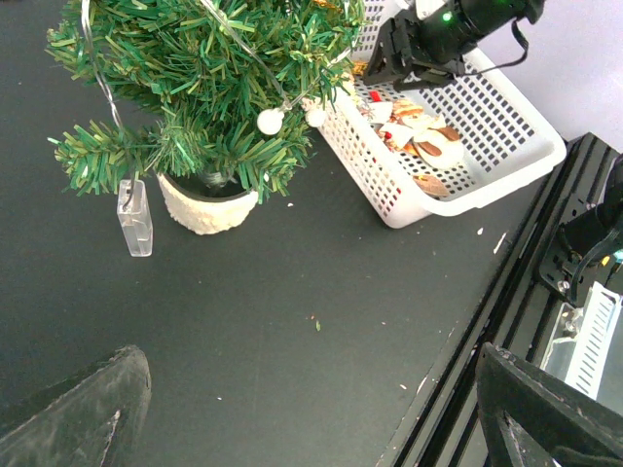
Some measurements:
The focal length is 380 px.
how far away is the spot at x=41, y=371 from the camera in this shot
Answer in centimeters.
~28.6 centimeters
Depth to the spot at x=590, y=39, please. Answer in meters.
~0.631 meters
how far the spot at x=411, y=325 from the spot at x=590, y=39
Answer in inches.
~23.8 inches
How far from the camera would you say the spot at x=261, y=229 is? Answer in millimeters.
~401 millimeters
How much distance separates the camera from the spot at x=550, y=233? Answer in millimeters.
~521 millimeters
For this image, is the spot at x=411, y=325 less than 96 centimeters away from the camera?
Yep
